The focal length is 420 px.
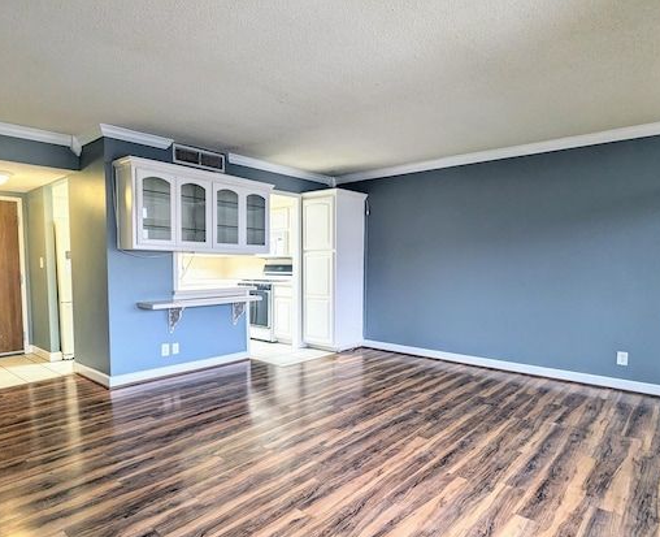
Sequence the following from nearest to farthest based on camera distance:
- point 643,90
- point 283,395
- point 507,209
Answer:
point 643,90
point 283,395
point 507,209

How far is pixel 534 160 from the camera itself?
4.45m

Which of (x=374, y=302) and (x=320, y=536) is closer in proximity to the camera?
(x=320, y=536)

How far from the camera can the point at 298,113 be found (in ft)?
11.6

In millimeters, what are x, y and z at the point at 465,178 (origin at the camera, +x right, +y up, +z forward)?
(1602, 1038, 4970)

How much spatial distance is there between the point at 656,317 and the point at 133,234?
4779 millimetres

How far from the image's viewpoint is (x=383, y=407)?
11.4ft

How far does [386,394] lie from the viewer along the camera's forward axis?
381 cm

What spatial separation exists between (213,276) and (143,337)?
2768 mm

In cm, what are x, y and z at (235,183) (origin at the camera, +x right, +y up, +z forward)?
(-100, 89, 460)

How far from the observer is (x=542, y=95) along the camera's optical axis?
10.2 feet

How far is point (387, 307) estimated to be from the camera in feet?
18.7

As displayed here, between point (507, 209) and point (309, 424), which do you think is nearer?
point (309, 424)

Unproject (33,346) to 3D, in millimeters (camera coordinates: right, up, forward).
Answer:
(-3872, -1036, 5555)

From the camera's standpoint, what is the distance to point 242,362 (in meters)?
5.01

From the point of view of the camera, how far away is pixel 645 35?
2.28 metres

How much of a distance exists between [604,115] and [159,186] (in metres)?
3.93

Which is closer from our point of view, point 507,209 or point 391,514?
point 391,514

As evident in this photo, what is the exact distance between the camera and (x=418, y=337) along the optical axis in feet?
17.6

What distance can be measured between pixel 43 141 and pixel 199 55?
2438mm

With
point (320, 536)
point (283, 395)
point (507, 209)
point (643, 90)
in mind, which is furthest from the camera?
point (507, 209)

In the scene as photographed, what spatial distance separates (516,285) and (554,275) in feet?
1.30

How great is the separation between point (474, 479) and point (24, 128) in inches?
181
